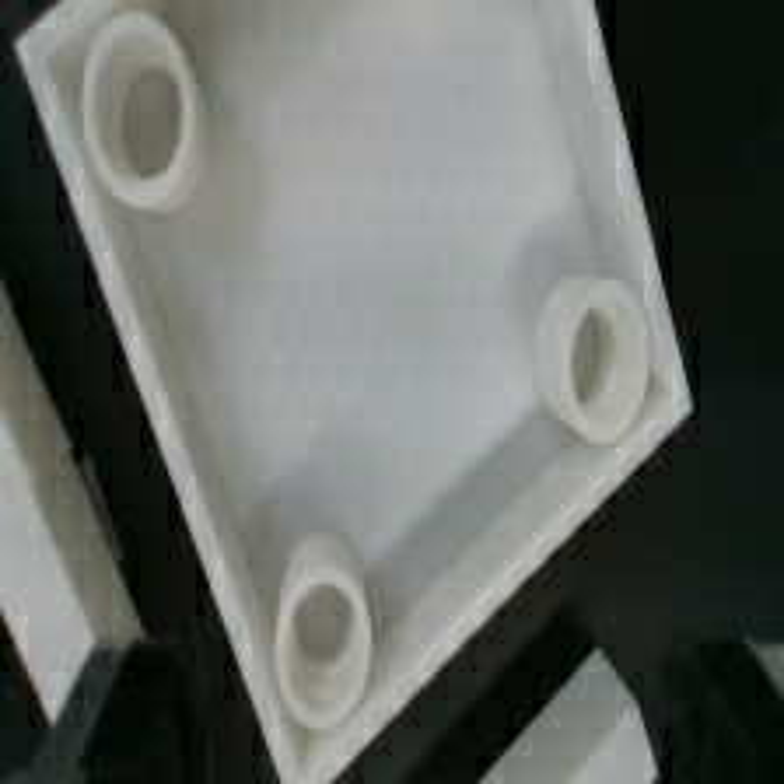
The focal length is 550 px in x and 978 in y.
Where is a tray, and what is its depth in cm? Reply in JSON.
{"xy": [351, 351], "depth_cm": 21.1}
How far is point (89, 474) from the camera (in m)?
0.202
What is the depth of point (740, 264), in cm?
23.6
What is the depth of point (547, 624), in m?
0.235
